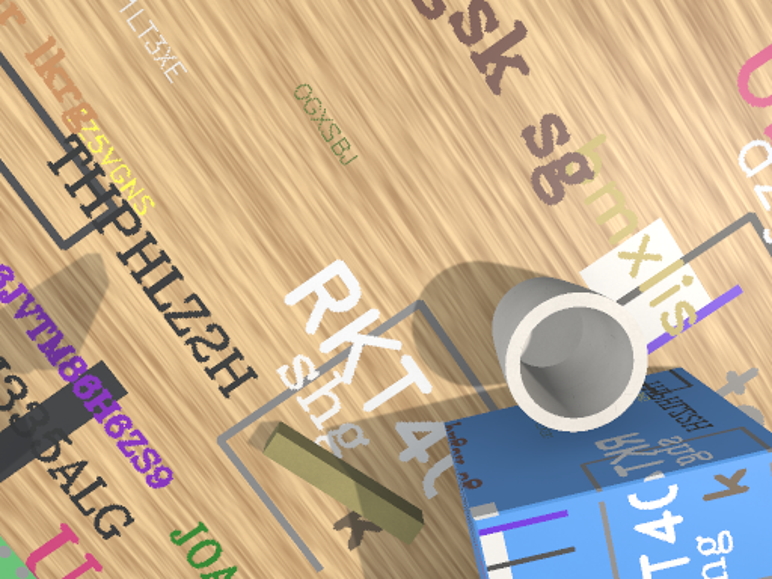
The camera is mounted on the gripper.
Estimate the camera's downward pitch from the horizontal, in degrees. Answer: 81
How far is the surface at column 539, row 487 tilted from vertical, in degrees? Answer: 0
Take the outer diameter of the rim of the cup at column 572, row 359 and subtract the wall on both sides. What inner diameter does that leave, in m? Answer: 0.038
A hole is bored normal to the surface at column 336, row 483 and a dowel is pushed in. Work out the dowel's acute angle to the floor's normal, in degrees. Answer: 1
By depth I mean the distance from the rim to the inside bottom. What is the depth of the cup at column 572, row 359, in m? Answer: 0.058
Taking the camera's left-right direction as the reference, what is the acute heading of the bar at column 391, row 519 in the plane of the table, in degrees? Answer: 34
